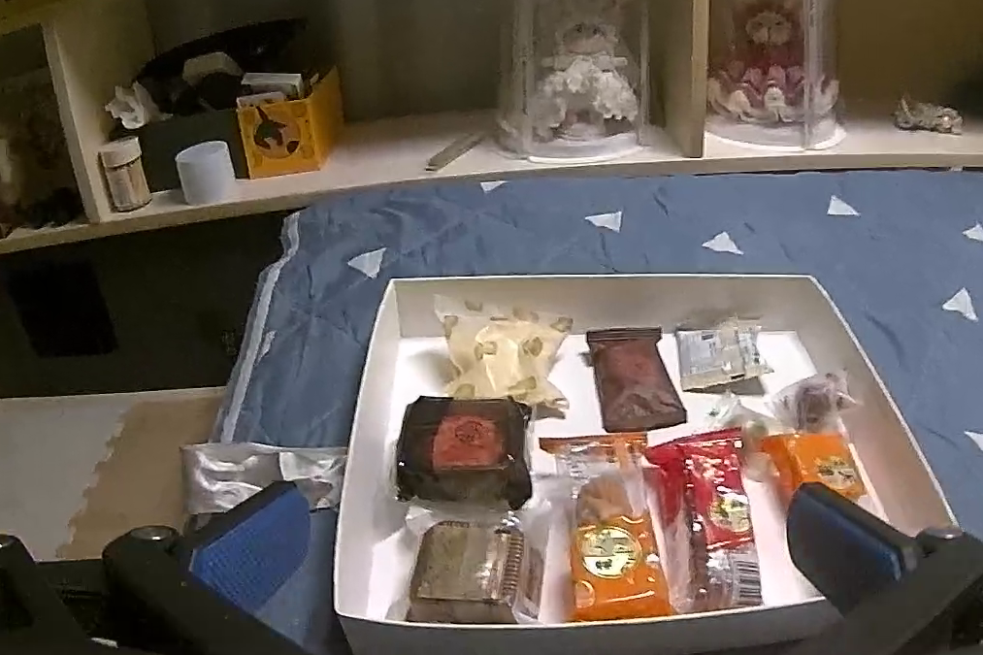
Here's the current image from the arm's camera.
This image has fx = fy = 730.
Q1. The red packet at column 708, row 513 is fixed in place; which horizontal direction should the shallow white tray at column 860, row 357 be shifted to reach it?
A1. Left

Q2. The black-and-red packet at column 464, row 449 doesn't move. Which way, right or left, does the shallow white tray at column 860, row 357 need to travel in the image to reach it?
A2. Left

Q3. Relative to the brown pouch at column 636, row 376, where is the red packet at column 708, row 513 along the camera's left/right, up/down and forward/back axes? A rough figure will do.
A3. 3 cm right / 6 cm down / 11 cm back

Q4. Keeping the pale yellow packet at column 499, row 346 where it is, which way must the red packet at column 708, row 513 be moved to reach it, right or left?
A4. Left

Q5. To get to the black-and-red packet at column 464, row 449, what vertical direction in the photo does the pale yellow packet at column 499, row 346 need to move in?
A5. Down

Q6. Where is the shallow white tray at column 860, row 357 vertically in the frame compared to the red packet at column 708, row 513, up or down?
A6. Up

